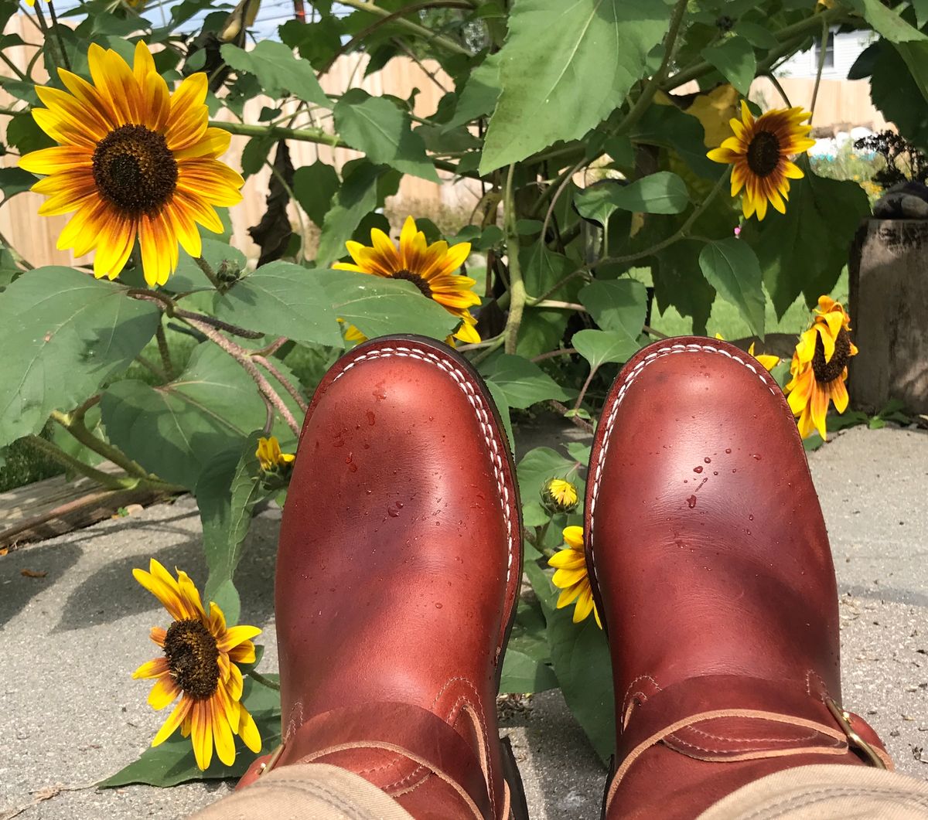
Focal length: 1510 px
- Would you say the sunflower near (131,165) or the hairy plant stem near (314,138) is farther from the camera? Reply in plain English.
- the hairy plant stem
- The sunflower stem near (514,268) nearer to the lens than the dark sunflower center near (134,170)? Reply YES or NO.
- NO
- How far do you reckon the hairy plant stem near (314,138) is from the dark sunflower center near (134,170)? Roughly is fine. Reply in plain English.
- Best guess: 0.39 m.
- When you look at this picture and think about how far things are from the camera, which would you say is nearer, the green leaf near (187,416) or point (820,657)? Reply in plain English.
- Point (820,657) is nearer.
- From the camera, how far is the brass buckle near (854,735)? Roughly is fine. Reply in plain English.
- Roughly 0.72 m from the viewpoint.
- am i right that point (674,699) is further from camera than point (921,218)
Reply YES or NO.
- NO
- Estimate how far from the lens point (485,416) is. Roughly is fine. Reply in plain English.
- Around 0.86 m.
